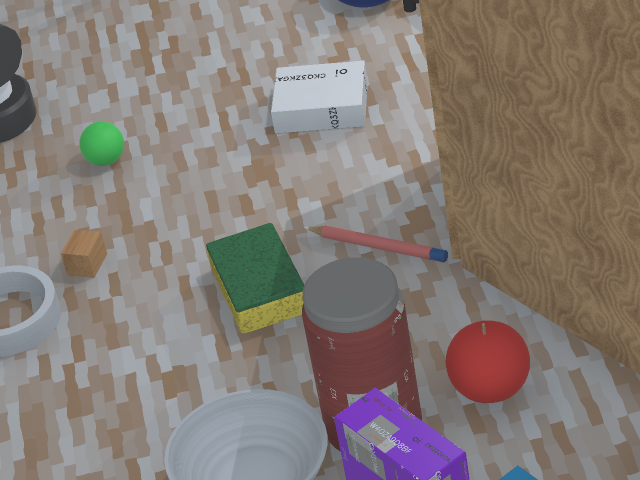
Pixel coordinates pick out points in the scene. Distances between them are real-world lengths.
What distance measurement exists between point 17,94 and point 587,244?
66.8 centimetres

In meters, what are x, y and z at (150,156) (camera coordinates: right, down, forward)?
(-0.163, -0.081, 1.901)

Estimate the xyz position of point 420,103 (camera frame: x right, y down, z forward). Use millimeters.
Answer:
(97, -132, 1904)

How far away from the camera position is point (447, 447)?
1.311 m

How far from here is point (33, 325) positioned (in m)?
1.704

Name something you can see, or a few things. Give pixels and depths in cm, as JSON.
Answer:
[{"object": "jar", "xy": [357, 337], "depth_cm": 146.8}, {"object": "block", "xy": [84, 253], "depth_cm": 176.1}]

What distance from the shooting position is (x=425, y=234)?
1755 millimetres

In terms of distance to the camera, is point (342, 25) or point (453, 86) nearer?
point (453, 86)

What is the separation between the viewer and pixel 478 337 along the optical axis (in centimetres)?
155.5

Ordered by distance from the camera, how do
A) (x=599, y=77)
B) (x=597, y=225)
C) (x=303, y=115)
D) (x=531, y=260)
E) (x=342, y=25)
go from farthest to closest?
(x=342, y=25) → (x=303, y=115) → (x=531, y=260) → (x=597, y=225) → (x=599, y=77)

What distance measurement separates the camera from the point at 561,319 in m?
1.634

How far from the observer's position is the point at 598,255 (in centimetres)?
154.1

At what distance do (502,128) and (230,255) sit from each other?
0.975 feet

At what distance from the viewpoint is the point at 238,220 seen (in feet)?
5.930

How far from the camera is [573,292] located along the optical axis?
1.598 m

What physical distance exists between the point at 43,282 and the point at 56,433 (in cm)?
16.8

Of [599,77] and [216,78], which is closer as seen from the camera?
[599,77]

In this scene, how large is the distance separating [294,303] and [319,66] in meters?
0.331
